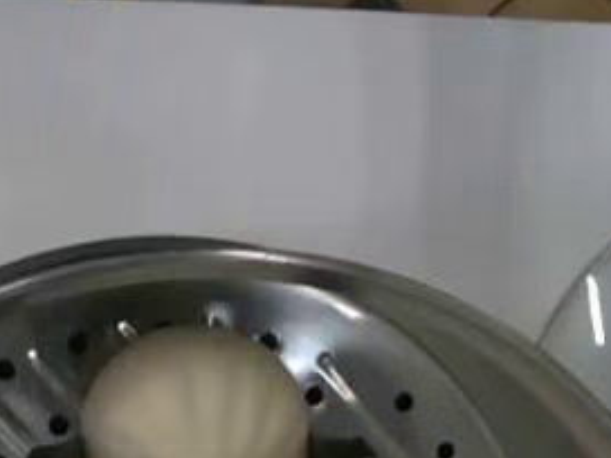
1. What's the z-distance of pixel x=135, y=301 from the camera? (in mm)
232
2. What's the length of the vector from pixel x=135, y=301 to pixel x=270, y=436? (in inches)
2.4
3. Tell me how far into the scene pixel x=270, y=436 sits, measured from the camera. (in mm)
229
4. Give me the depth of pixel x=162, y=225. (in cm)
38.7
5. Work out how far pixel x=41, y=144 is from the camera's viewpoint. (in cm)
36.6
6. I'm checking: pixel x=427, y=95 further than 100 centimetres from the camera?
No.
